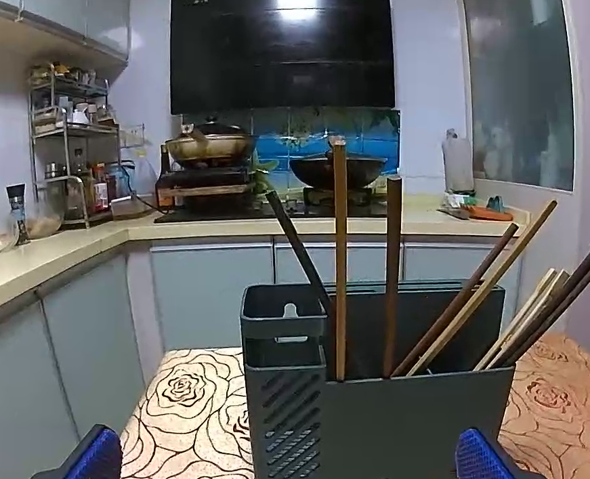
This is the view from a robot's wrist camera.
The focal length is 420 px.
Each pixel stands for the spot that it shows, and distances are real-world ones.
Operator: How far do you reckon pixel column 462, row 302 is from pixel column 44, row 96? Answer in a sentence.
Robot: The direct distance between pixel column 462, row 302 and pixel column 44, row 96 works out to 144.5 centimetres.
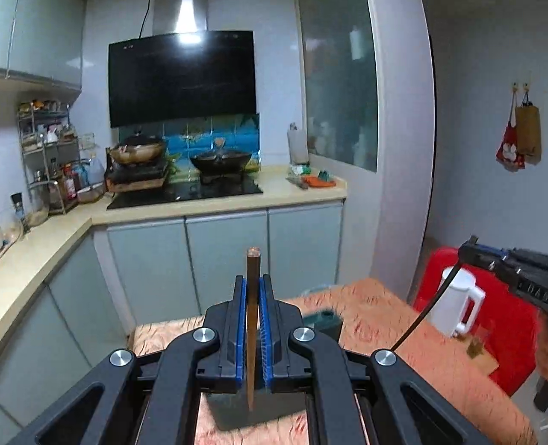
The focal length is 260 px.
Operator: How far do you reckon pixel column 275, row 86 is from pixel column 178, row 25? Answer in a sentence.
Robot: The direct distance between pixel column 275, row 86 and pixel column 178, row 25 works out to 71.9 centimetres.
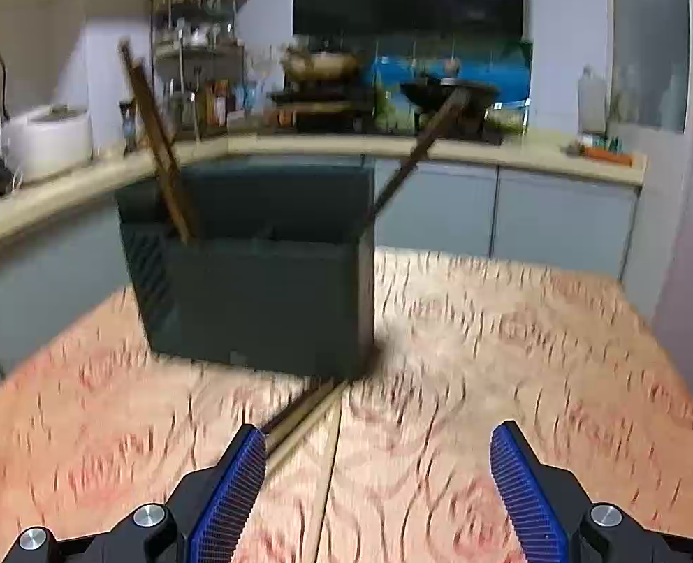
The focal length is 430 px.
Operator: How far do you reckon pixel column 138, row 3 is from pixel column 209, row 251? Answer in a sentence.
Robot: The direct distance between pixel column 138, row 3 and pixel column 209, row 251 works out to 144.9 centimetres.
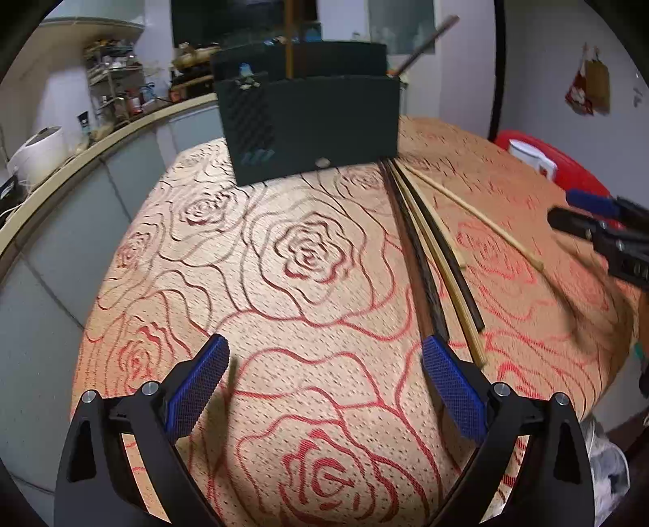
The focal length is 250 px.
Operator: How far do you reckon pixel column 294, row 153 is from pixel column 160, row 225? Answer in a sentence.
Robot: The direct distance between pixel column 294, row 153 and pixel column 160, row 225 works out to 17.1 centimetres.
